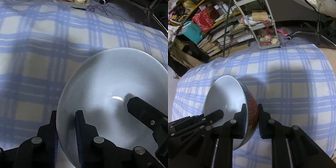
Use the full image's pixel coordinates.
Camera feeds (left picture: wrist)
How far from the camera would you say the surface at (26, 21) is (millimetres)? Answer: 158 mm, roughly.
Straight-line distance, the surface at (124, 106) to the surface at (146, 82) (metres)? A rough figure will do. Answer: Looks like 0.04 m.
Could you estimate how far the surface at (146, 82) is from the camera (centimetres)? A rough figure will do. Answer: Maybe 13 cm.
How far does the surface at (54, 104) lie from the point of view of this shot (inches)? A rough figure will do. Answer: About 6 in from the camera.
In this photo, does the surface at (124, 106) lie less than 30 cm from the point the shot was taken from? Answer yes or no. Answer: Yes
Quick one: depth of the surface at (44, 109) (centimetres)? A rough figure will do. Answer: Estimated at 14 cm.
